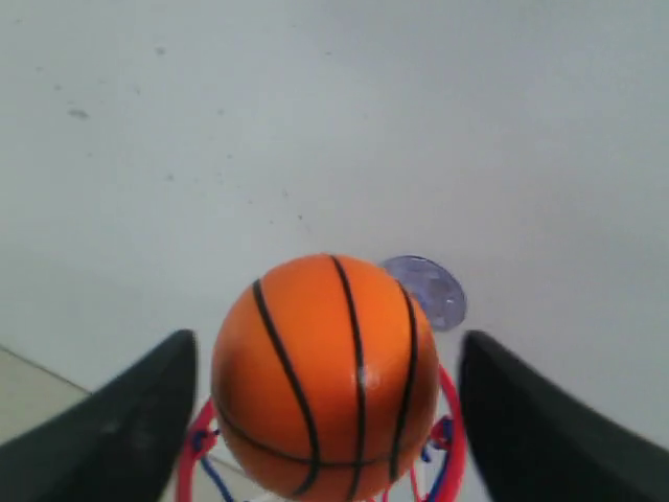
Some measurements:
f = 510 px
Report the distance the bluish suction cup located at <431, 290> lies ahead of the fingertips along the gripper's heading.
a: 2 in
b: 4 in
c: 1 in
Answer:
b
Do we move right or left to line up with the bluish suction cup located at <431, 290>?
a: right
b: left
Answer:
a
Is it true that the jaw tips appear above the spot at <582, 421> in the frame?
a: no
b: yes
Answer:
b
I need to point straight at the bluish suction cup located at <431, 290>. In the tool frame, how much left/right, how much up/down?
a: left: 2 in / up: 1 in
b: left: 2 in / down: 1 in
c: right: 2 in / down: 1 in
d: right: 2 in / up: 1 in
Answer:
c
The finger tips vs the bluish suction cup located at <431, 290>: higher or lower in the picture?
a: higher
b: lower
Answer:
b
